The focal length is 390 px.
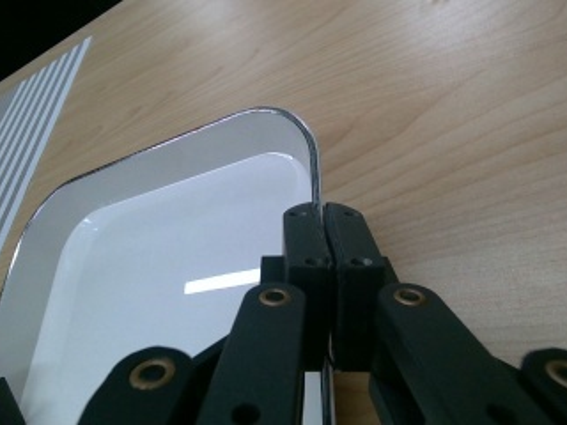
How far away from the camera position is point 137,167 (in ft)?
0.617

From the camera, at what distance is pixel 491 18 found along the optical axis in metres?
0.182

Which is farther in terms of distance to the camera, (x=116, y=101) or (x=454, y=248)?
(x=116, y=101)

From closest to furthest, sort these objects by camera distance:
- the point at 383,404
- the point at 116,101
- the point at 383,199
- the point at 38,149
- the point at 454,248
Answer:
the point at 383,404, the point at 454,248, the point at 383,199, the point at 116,101, the point at 38,149

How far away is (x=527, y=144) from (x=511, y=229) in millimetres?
36

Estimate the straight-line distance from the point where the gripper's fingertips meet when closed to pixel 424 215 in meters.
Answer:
0.062

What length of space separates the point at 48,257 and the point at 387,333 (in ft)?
0.586

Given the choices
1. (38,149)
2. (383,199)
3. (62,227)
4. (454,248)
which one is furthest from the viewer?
(38,149)

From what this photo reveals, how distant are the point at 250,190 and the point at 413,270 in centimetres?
7.3

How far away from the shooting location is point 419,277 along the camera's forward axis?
14.3 centimetres

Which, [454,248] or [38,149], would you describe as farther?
[38,149]

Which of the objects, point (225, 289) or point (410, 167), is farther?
point (410, 167)

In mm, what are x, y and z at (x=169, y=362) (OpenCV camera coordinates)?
(-17, 22, 56)

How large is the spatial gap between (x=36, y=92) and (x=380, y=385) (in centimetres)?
57.3

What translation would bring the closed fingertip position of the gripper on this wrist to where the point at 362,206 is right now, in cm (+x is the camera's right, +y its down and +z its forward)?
(2.5, -0.9, 5.8)

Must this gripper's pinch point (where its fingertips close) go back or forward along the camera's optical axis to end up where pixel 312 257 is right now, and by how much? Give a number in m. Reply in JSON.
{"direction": "back", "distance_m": 0.034}

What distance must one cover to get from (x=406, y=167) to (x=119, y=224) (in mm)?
139

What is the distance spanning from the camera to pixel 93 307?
17.3 cm

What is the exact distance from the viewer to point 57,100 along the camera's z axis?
1.445 feet

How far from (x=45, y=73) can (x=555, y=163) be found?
1.929 feet

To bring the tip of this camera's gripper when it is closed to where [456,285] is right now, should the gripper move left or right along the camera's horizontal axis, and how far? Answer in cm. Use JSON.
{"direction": "right", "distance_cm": 5.1}

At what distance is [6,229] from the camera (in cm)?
34.6

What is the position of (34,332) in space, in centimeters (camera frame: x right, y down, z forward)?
(-11.1, 5.3, 17.1)

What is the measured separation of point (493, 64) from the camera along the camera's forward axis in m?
0.170

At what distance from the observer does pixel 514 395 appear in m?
0.048

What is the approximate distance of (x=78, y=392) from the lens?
0.154m

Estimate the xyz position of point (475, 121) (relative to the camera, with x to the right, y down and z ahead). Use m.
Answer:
(0.081, -0.039, 0.161)
